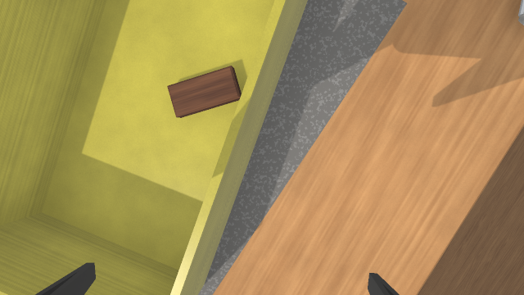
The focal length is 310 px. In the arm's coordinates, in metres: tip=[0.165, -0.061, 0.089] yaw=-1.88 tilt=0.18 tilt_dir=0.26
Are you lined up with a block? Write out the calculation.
Block: pixel (205, 92)
Going straight down, the gripper lands at: (266, 198)
Offset right in the image ≈ -0.045 m
Offset up in the image ≈ 0.077 m
Image right, in the arm's axes = (cos(yaw), sin(yaw)) = (cos(-1.88), sin(-1.88)) = (-0.304, -0.953)
Image up, in the arm's axes = (-sin(yaw), cos(yaw)) = (0.953, -0.304)
Move = offset right · image right + offset up · image up = -0.045 · (-0.304, -0.953) + 0.077 · (0.953, -0.304) = (0.087, 0.019) m
Target = tip + move = (0.165, -0.061) + (0.087, 0.019) = (0.252, -0.042) m
Length of the move = √(0.087² + 0.019²) = 0.089 m
Lined up (within 0.02 m)? 0.089 ≥ 0.02, so no
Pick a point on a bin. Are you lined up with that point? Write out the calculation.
Bin: pixel (124, 137)
Going straight down, the gripper lands at: (266, 198)
Offset right in the image ≈ -0.111 m
Offset up in the image ≈ 0.042 m
Image right, in the arm's axes = (cos(yaw), sin(yaw)) = (cos(-1.88), sin(-1.88)) = (-0.304, -0.953)
Image up, in the arm's axes = (-sin(yaw), cos(yaw)) = (0.953, -0.304)
Move = offset right · image right + offset up · image up = -0.111 · (-0.304, -0.953) + 0.042 · (0.953, -0.304) = (0.074, 0.093) m
Target = tip + move = (0.165, -0.061) + (0.074, 0.093) = (0.239, 0.032) m
Length of the move = √(0.074² + 0.093²) = 0.119 m
Lined up (within 0.02 m)? 0.119 ≥ 0.02, so no
